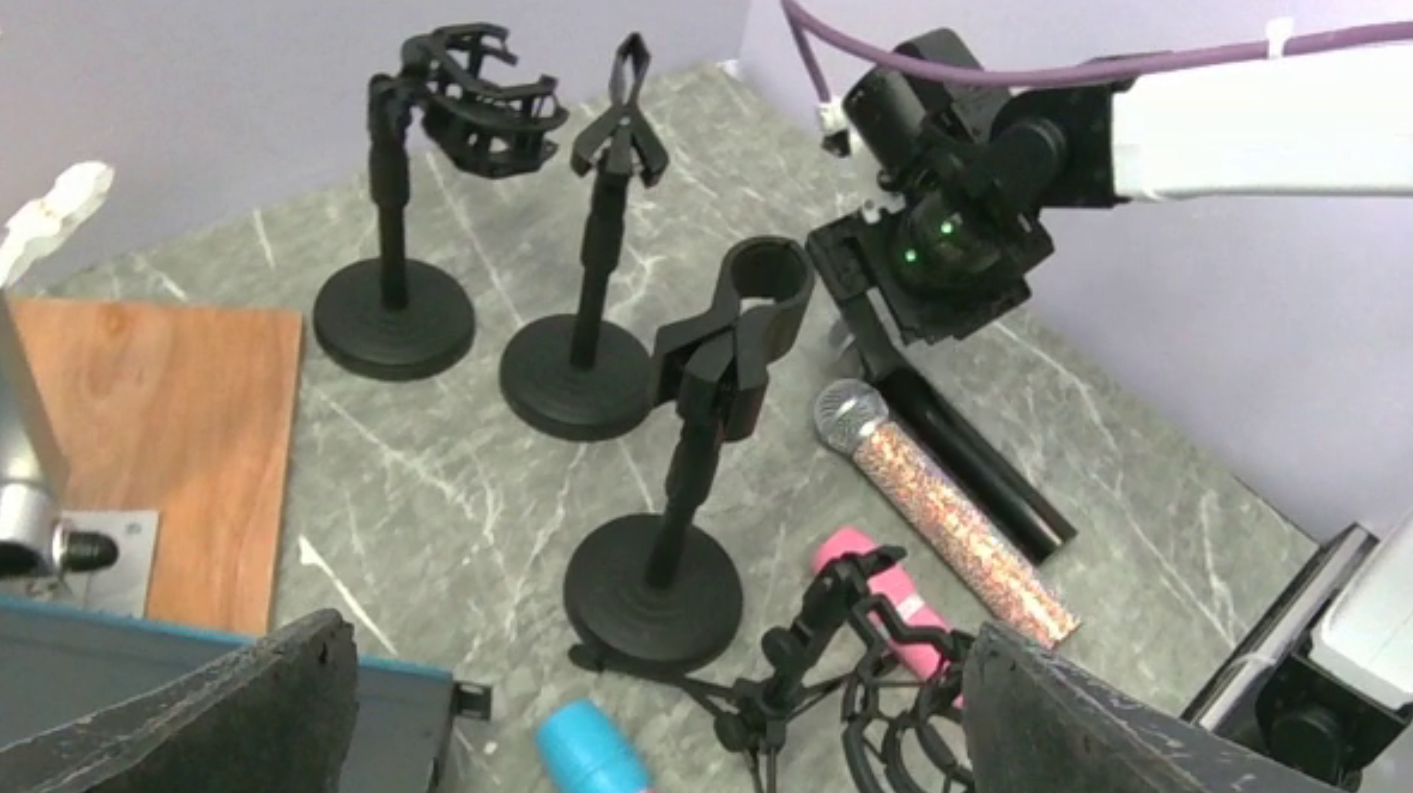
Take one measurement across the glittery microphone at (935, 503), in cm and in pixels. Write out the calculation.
Real span ≈ 23.5 cm
Endpoints: (824, 390), (1064, 634)
Span in the image = √((1064 − 824)² + (634 − 390)²) = 342 px
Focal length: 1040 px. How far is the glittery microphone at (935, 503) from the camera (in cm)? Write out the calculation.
Distance = focal length × real span ÷ span in the image = 1040 × 23.5 ÷ 342 = 71.5 cm
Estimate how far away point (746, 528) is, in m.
0.688
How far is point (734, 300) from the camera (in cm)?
46.2
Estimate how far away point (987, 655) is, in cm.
13.6
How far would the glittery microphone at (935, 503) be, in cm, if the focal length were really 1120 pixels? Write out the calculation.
Distance = focal length × real span ÷ span in the image = 1120 × 23.5 ÷ 342 = 77.0 cm
